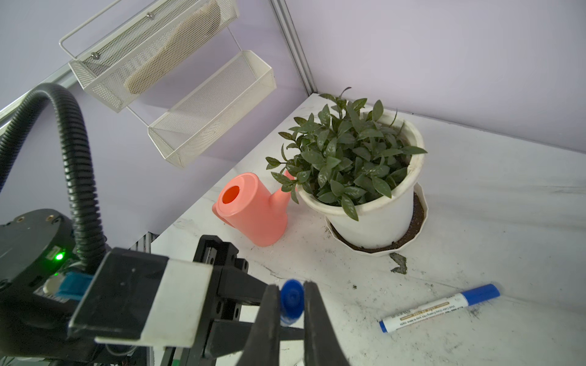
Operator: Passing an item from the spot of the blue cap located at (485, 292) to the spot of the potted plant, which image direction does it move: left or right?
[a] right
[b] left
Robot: [b] left
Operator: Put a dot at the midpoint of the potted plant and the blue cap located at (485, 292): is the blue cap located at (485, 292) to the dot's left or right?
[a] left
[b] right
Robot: [b] right
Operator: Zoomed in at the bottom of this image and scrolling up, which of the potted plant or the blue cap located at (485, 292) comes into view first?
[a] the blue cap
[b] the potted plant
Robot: [a] the blue cap
